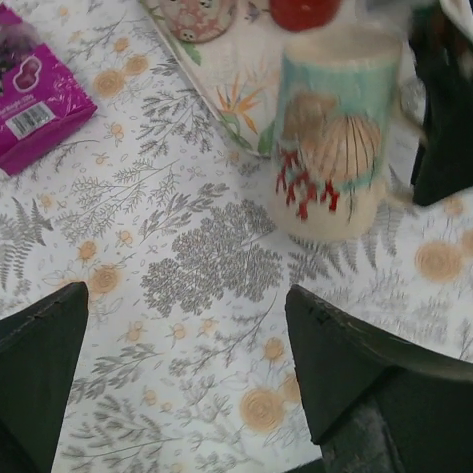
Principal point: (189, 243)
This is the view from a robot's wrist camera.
Using the camera's axis convention (x right, y down, z forward), give the vector in m that goes from the gripper's fingertips to the red mug. Answer: (0.116, -0.264, 0.265)
